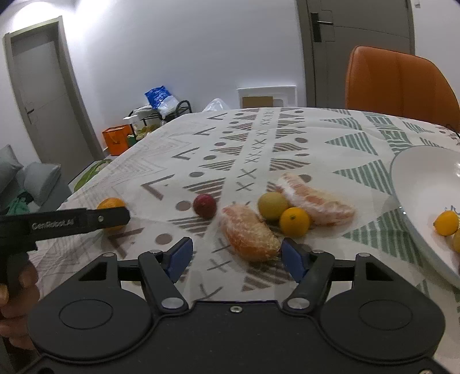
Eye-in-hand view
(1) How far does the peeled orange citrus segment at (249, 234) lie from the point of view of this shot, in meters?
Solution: I'd estimate 0.164 m.
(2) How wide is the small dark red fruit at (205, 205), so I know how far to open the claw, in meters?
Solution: Close to 0.025 m.
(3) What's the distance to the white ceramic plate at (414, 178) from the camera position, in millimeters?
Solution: That's 171 mm.
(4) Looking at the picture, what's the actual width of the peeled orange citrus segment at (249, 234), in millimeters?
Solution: I'd estimate 33 mm.
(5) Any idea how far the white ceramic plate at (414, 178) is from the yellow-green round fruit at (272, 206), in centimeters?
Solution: Somewhere around 16.2 cm.
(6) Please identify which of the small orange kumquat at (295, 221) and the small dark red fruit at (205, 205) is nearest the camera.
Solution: Going with the small orange kumquat.
